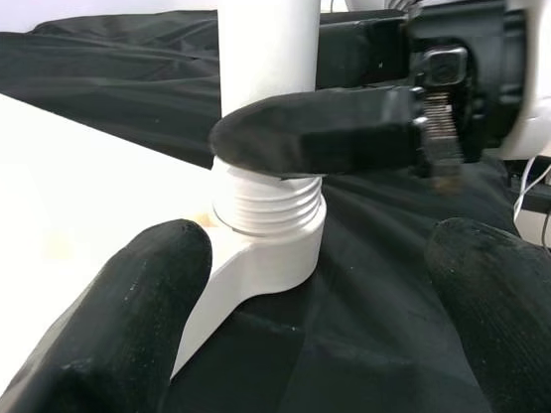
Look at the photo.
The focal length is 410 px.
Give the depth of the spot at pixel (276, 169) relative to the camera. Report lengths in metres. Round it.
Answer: Close to 0.14 metres.
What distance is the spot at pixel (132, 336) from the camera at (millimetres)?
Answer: I'd estimate 61 millimetres.
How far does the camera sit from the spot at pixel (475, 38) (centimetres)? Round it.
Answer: Looks like 11 centimetres.
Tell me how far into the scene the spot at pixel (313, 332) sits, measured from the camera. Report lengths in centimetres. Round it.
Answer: 19 centimetres, roughly.
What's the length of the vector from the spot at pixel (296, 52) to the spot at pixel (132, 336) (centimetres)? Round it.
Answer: Straight line: 11 centimetres.
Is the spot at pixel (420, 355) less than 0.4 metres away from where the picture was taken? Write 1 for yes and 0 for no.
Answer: 1
